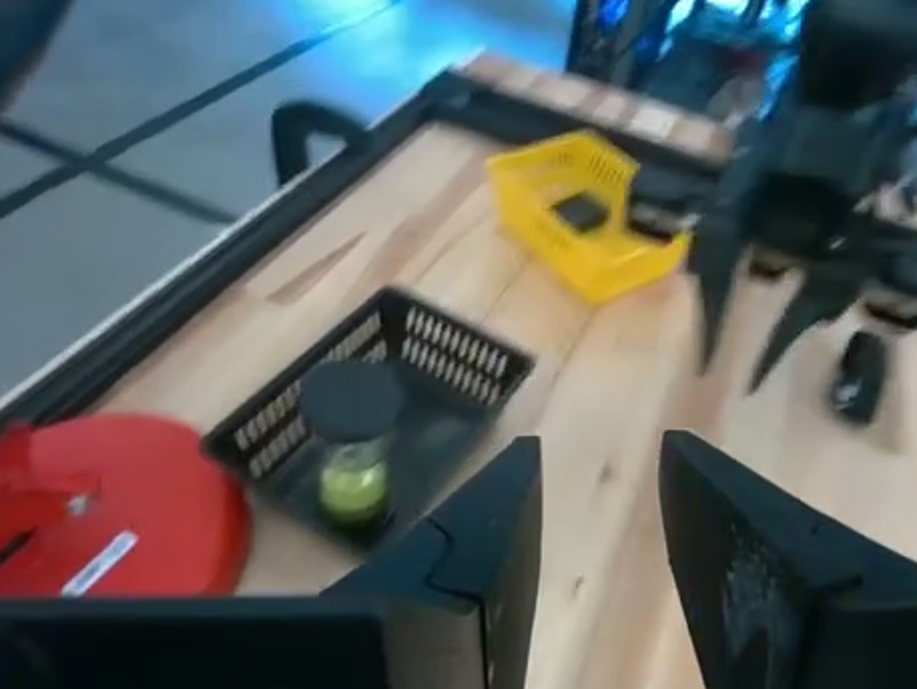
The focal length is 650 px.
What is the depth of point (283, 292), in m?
0.48
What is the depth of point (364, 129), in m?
0.58
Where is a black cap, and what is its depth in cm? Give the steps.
Location: (354, 396)
Opposite edges: (299, 401), (402, 401)
Size in pixels = 402 - 299 = 103 px
Actual size ≈ 4.5 cm
Depth = focal length × actual size / size in pixels = 650 × 4.5 / 103 = 28.4 cm
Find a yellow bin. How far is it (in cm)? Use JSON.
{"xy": [598, 171], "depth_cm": 60.0}
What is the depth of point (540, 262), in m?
0.54
